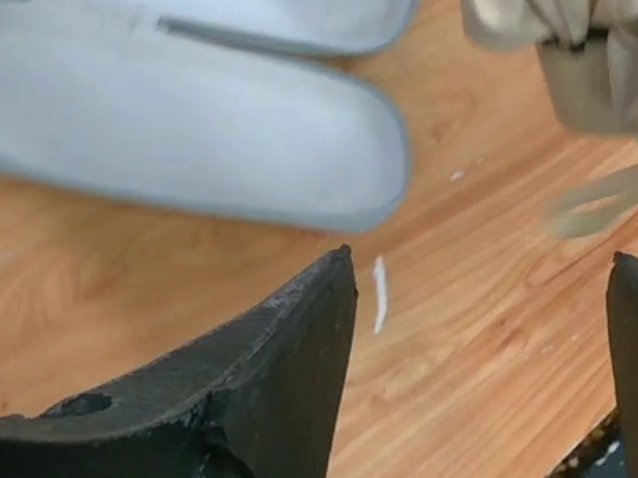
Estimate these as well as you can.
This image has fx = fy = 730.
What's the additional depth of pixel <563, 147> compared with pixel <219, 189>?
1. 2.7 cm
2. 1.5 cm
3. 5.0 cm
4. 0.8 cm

3

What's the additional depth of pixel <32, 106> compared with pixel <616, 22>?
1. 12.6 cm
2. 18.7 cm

2

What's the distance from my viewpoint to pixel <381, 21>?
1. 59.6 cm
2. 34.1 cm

2

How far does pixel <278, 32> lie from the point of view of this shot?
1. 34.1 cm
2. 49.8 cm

1

